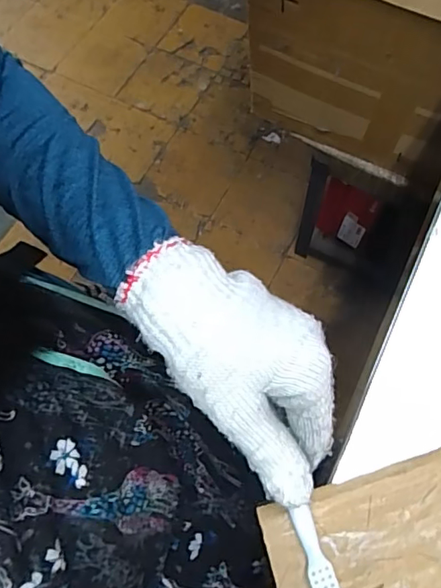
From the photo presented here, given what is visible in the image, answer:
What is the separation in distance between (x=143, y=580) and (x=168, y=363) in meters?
0.167

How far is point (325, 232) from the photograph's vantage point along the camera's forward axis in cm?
113.2

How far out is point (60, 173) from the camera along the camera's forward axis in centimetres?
28.8

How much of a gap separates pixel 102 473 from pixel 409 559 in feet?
0.585

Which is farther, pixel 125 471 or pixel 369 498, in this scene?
pixel 125 471

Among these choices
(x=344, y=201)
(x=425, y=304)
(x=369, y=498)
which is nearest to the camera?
(x=369, y=498)

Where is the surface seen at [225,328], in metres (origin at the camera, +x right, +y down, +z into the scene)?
(0.004, 0.015, 0.247)

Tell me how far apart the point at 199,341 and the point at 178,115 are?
1247mm

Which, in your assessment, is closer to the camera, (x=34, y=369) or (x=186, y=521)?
(x=34, y=369)

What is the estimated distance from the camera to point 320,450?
268 millimetres

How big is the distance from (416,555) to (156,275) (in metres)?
0.191

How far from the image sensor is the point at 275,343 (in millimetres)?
251

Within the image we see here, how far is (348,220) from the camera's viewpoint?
103.7cm

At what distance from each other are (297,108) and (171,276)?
1.964 feet

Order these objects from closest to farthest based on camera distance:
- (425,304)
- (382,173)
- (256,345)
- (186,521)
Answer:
(256,345)
(425,304)
(186,521)
(382,173)

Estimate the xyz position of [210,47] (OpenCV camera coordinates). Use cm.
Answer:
(-2.6, -74.2, 147.7)

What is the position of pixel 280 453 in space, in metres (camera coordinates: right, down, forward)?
(0.031, 0.077, 0.258)

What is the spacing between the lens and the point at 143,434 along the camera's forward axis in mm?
351

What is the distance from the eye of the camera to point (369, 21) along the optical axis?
54.7cm

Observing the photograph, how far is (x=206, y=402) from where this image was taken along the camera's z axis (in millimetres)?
251

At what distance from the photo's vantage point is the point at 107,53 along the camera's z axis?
1.466 m

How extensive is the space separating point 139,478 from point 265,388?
135mm

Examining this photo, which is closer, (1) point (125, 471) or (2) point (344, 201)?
(1) point (125, 471)
